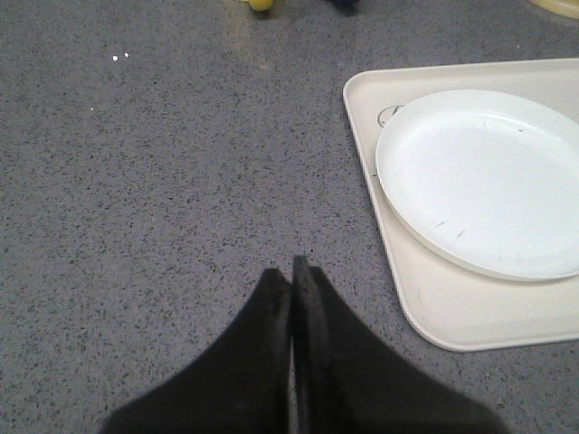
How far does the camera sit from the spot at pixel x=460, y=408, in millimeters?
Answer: 59 millimeters from the camera.
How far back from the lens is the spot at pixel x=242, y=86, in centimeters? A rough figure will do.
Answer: Its depth is about 42 centimeters.
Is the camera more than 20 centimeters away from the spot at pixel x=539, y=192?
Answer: yes
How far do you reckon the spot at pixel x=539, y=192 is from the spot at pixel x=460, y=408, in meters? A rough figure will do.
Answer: 0.33 meters
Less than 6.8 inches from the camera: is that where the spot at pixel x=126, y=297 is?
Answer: no
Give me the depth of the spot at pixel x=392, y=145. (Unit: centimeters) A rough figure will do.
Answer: The camera is 36 centimeters from the spot at pixel x=392, y=145.
